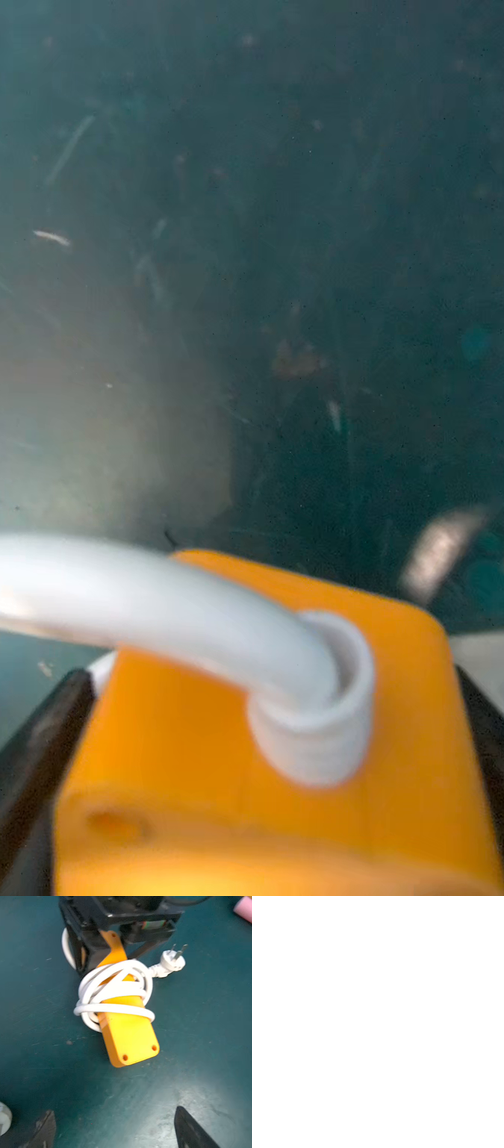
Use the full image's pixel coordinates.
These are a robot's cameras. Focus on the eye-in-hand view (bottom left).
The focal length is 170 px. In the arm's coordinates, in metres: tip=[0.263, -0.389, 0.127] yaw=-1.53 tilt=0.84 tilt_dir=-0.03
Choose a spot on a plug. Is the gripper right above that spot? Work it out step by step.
Plug: pixel (171, 962)
Spot straight below the gripper: (106, 1096)
Offset right in the picture ≈ 0.087 m
Offset up in the picture ≈ 0.158 m
Picture right, in the arm's axes = (cos(yaw), sin(yaw)) = (cos(-1.53), sin(-1.53)) = (0.041, -0.999)
Picture up, in the arm's axes = (-sin(yaw), cos(yaw)) = (0.999, 0.041)
Move = offset right · picture right + offset up · picture up = 0.087 · (0.041, -0.999) + 0.158 · (0.999, 0.041) = (0.161, -0.080) m
Goal = tip + move = (0.263, -0.389) + (0.161, -0.080) = (0.424, -0.469) m
Distance to move = √(0.161² + (-0.080)²) = 0.180 m
Lined up (within 0.02 m)? 0.180 ≥ 0.02, so no
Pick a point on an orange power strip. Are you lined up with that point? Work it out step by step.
Orange power strip: pixel (129, 1035)
Spot straight below the gripper: (106, 1096)
Offset right in the picture ≈ 0.022 m
Offset up in the picture ≈ 0.057 m
Picture right, in the arm's axes = (cos(yaw), sin(yaw)) = (cos(-1.53), sin(-1.53)) = (0.041, -0.999)
Picture up, in the arm's axes = (-sin(yaw), cos(yaw)) = (0.999, 0.041)
Move = offset right · picture right + offset up · picture up = 0.022 · (0.041, -0.999) + 0.057 · (0.999, 0.041) = (0.058, -0.020) m
Goal = tip + move = (0.263, -0.389) + (0.058, -0.020) = (0.321, -0.409) m
Distance to move = √(0.058² + (-0.020)²) = 0.061 m
Lined up (within 0.02 m)? 0.061 ≥ 0.02, so no
